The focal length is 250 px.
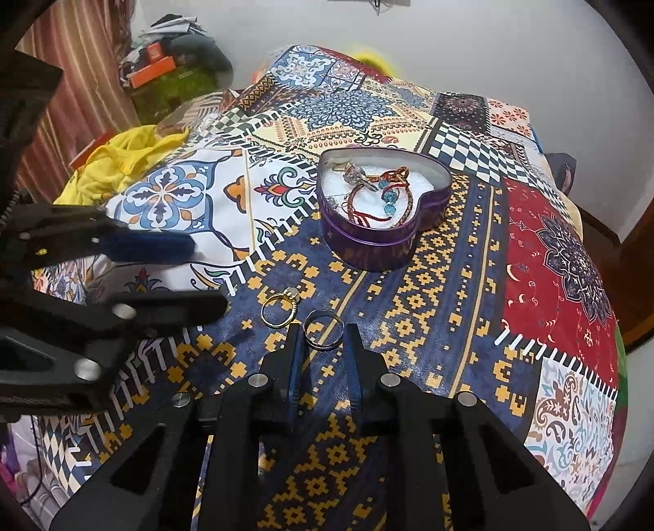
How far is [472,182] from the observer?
19.4cm

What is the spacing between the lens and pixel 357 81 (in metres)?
0.426

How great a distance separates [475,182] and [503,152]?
0.311 meters

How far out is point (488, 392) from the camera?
92 mm

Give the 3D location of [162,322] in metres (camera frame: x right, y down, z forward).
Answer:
(-0.057, 0.019, 0.079)

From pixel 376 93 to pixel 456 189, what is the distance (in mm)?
380

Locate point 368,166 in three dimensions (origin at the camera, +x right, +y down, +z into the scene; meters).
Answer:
(0.038, -0.079, 0.180)

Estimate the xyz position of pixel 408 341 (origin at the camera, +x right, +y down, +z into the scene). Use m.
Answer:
(0.045, 0.036, 0.118)

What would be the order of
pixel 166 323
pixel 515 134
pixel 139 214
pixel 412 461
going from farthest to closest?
pixel 515 134, pixel 139 214, pixel 166 323, pixel 412 461

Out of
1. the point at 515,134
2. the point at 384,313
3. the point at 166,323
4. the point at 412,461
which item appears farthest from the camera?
the point at 515,134

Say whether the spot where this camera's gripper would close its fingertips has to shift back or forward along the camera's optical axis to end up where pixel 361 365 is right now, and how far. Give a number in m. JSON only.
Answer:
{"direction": "back", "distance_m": 0.044}

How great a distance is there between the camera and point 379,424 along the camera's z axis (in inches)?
2.52

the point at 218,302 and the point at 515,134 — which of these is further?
the point at 515,134

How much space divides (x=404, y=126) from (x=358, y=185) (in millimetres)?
130

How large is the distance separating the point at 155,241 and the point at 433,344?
0.155 m

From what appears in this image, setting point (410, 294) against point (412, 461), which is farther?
point (410, 294)

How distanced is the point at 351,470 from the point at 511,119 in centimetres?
71.2

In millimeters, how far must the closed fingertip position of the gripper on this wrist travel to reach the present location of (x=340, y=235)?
59

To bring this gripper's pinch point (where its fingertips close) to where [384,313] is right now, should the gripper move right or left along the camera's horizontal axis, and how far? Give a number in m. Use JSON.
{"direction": "right", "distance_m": 0.033}

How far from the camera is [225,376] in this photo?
0.375 feet

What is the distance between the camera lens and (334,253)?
0.162 m

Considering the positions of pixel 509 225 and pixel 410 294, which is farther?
pixel 509 225

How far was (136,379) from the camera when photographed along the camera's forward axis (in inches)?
3.73

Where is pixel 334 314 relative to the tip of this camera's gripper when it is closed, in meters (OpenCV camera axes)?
(0.007, -0.013, 0.004)

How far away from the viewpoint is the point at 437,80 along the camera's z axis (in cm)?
88.3

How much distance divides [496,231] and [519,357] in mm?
98

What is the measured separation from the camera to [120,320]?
6.4 centimetres
